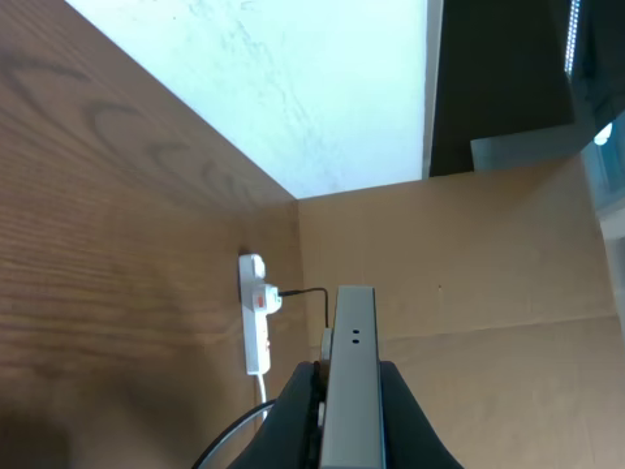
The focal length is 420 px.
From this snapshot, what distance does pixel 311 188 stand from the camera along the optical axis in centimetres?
113.3

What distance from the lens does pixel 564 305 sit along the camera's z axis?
96.7 cm

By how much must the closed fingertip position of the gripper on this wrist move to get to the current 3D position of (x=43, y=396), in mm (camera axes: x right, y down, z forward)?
(-218, 94, 254)

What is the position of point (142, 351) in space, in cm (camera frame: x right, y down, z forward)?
(-18.3, 12.7, 47.4)

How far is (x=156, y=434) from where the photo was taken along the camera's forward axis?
475 millimetres

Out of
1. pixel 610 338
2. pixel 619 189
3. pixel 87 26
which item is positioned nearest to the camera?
pixel 87 26

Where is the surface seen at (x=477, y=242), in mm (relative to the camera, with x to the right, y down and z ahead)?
(422, 22, 1049)

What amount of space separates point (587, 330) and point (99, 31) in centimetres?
109.5

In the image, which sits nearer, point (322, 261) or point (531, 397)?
point (531, 397)

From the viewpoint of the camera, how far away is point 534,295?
991 mm

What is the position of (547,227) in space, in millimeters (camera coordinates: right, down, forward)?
(587, -18, 1006)

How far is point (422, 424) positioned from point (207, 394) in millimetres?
587

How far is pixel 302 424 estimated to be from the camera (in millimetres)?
68

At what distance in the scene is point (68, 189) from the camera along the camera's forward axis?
40.5 centimetres

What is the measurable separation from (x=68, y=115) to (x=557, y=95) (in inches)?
35.24

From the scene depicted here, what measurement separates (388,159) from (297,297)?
411 millimetres

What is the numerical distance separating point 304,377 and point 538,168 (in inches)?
44.70

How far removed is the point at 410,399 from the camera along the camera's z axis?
0.239ft

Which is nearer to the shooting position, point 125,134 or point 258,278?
point 125,134

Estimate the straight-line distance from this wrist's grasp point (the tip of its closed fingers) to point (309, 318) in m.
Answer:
1.065

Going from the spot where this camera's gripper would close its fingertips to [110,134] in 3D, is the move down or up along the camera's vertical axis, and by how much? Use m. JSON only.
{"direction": "up", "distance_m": 0.141}

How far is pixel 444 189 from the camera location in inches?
43.20

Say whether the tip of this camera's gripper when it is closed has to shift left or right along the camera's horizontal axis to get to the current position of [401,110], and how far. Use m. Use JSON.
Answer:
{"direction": "right", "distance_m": 0.150}

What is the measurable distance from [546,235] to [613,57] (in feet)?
1.387

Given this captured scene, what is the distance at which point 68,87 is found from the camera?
42.3cm

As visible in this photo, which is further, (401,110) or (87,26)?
(401,110)

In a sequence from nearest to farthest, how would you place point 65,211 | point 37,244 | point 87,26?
1. point 37,244
2. point 65,211
3. point 87,26
